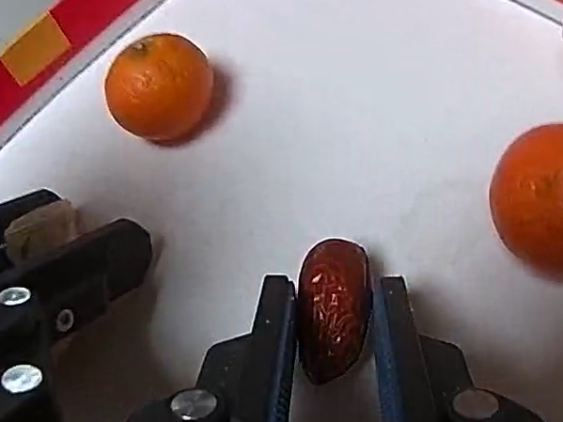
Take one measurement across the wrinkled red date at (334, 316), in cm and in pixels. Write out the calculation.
Real size ≈ 3.1 cm
Endpoints: (334, 239), (334, 379)
Apparent size = 379 − 239 = 140 px
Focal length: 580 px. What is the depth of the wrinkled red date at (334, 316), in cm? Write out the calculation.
Distance = focal length × real size ÷ apparent size = 580 × 3.1 ÷ 140 = 12.8 cm
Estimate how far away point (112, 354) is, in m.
0.136
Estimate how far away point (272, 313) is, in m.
0.105
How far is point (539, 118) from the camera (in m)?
0.153
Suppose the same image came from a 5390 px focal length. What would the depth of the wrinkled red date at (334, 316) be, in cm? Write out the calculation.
Distance = focal length × real size ÷ apparent size = 5390 × 3.1 ÷ 140 = 119.3 cm
